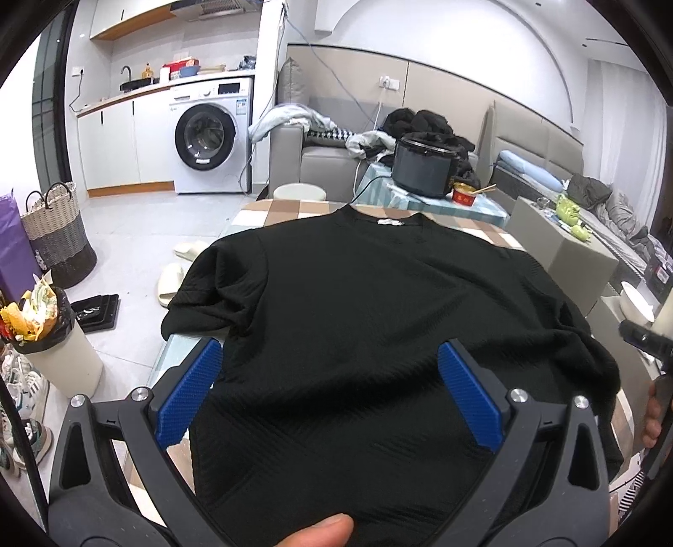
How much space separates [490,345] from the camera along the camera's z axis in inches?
11.17

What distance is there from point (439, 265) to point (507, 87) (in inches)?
122.05

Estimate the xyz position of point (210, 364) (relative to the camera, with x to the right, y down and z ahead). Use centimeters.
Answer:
(-5.1, 4.3, 9.9)

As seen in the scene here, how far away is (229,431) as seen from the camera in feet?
0.620

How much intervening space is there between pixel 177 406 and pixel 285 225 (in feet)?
1.641

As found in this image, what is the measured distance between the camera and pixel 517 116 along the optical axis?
205.5 centimetres

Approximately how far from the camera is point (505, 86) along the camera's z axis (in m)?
1.903

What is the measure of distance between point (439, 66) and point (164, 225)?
2.923 metres

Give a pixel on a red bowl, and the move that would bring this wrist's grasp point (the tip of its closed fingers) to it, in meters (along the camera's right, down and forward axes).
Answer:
[465, 195], offset (0.641, -0.359, 0.932)

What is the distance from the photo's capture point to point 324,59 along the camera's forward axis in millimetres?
1894

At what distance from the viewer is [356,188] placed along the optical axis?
66.73 inches

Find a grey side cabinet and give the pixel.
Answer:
(563, 252)

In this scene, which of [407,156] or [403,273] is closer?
[403,273]

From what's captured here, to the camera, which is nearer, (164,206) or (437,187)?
(437,187)

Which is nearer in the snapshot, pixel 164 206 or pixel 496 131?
pixel 164 206

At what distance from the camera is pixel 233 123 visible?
63.86 inches

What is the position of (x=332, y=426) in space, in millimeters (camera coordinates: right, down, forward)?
(5, 158, 221)

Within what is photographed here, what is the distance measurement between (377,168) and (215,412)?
1512 millimetres

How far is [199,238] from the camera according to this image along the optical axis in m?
1.477

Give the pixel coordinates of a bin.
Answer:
(54, 341)

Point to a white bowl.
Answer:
(637, 301)

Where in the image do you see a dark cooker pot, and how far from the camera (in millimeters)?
[425, 168], 1010 millimeters

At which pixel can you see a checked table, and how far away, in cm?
(286, 210), 65.0 cm
